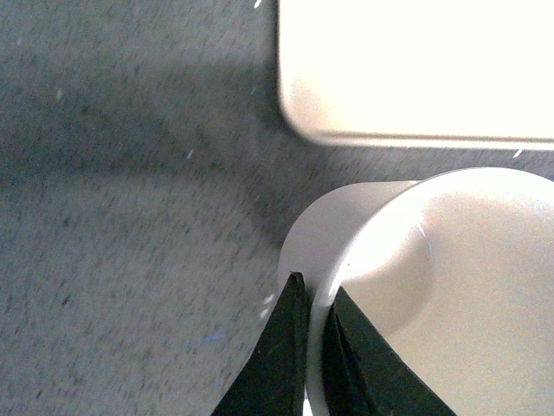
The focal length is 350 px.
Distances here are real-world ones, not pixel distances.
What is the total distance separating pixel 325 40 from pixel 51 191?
202 millimetres

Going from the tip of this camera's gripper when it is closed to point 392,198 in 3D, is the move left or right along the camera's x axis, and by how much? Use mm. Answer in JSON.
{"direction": "right", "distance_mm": 17}

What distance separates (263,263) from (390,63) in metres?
0.161

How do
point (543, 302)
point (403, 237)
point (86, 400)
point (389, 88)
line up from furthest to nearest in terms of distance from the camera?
point (389, 88), point (86, 400), point (403, 237), point (543, 302)

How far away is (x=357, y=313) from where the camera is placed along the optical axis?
0.080 m

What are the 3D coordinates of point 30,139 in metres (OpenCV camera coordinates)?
(-0.153, -0.045, 0.212)

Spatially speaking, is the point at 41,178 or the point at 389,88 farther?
the point at 389,88

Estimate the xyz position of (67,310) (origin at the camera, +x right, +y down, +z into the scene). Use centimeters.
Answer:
(-12.5, 5.8, 20.5)

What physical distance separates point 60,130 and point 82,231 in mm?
66

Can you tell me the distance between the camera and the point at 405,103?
0.766 feet

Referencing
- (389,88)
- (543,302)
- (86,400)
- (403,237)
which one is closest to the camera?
(543,302)

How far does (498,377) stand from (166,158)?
201mm

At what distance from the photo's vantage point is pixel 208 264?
215mm

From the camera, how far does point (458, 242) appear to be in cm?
15.4

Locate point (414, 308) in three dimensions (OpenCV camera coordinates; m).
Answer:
(0.069, 0.047, 0.172)

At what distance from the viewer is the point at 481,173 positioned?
81 mm

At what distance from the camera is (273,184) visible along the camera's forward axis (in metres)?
0.222

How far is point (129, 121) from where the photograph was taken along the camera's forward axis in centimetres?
21.8

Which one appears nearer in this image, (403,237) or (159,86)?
(403,237)

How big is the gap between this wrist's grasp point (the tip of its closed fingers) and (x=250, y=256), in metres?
0.118

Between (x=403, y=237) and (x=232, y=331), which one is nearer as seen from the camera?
(x=403, y=237)

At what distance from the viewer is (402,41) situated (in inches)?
9.45

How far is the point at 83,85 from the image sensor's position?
0.714 feet

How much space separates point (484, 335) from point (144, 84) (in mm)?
231

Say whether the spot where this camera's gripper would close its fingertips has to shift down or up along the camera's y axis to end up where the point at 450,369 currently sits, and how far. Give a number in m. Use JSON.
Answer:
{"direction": "down", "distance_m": 0.044}

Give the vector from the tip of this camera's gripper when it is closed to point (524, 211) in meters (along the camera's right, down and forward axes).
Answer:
(0.066, -0.022, 0.002)

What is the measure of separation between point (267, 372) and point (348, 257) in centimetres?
3.0
